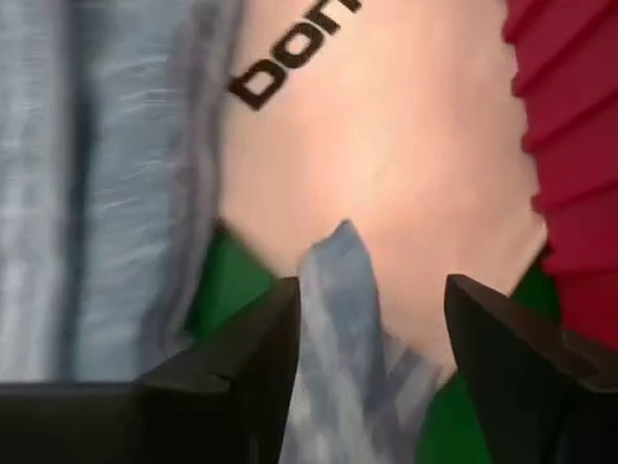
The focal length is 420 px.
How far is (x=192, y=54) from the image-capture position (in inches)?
7.11

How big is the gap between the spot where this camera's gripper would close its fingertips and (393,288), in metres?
0.096

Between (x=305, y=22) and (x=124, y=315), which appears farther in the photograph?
(x=305, y=22)

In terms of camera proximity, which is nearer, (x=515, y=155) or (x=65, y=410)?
(x=65, y=410)

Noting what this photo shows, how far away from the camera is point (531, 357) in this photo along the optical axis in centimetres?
6.6

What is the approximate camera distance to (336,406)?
170 mm

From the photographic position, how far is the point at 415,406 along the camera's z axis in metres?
0.185

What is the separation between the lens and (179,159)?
175 millimetres

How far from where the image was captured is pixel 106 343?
0.531 feet

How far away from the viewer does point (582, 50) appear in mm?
168

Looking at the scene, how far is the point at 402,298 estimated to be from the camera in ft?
0.657

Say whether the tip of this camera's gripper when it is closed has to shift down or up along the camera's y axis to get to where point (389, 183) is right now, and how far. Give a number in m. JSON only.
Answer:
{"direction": "up", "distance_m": 0.044}

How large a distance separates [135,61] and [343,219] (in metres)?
0.113

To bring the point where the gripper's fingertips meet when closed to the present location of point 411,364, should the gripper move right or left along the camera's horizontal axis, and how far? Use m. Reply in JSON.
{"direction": "right", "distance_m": 0.031}

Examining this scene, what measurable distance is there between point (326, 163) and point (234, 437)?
0.163 meters

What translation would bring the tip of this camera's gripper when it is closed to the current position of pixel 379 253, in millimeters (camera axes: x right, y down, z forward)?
(19, -9, 96)

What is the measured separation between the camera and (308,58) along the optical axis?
21.8 centimetres

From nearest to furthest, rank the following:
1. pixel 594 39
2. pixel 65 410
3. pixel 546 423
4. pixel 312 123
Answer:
1. pixel 65 410
2. pixel 546 423
3. pixel 594 39
4. pixel 312 123

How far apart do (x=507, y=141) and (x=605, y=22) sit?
0.241 feet

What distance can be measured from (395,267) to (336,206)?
4.2 centimetres

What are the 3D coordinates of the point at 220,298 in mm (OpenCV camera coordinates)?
(-40, 30, 194)

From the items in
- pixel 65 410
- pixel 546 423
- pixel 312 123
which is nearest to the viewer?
pixel 65 410

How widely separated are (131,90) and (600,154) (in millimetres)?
192

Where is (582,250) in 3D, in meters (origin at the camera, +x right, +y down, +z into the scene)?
(0.121, 0.008, 0.177)

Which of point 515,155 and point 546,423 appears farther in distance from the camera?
point 515,155

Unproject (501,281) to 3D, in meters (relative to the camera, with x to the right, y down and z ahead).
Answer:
(0.097, 0.025, 0.205)

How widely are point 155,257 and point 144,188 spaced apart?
0.028 m
